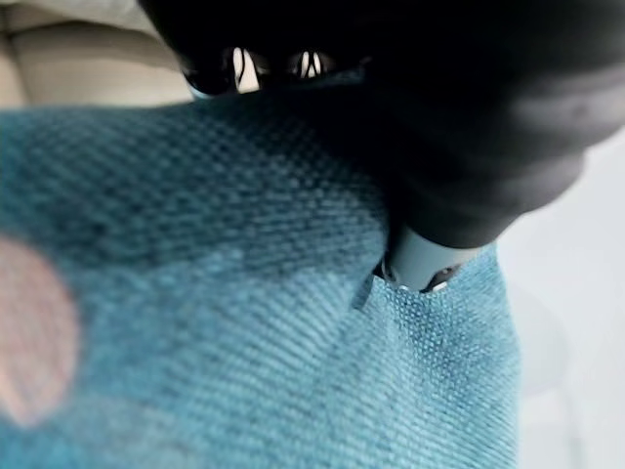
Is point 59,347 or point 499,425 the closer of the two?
point 59,347

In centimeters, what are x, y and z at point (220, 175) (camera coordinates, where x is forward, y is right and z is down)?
(6.4, -2.1, -1.6)

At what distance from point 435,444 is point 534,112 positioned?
104mm

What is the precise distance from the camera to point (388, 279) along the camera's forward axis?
0.318ft

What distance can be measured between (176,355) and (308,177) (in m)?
0.05

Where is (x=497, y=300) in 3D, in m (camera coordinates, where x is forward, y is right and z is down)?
(0.128, 0.074, 0.020)

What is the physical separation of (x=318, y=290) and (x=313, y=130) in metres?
0.04

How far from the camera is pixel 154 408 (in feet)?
0.19

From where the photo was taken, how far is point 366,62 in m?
0.06

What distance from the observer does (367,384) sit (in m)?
0.10

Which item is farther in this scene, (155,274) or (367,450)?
(367,450)

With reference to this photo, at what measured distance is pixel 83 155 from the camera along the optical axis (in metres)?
0.06

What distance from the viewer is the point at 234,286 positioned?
0.208ft

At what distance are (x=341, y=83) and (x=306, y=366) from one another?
0.07m

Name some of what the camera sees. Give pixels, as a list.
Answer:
- teal weave (226, 321)

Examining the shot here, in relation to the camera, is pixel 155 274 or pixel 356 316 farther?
pixel 356 316

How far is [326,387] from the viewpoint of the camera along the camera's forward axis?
0.08 meters

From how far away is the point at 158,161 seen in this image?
5.9 centimetres
